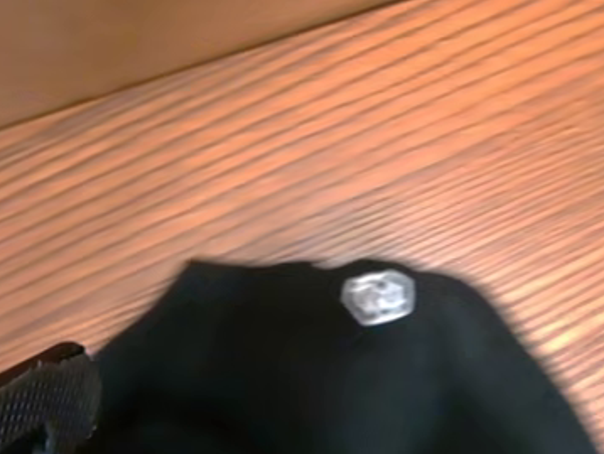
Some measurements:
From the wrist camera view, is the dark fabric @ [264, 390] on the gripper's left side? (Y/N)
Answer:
Y
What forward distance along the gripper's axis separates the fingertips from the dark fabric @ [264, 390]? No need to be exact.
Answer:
63 mm
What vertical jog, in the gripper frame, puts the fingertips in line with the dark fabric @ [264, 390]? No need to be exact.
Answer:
72 mm down
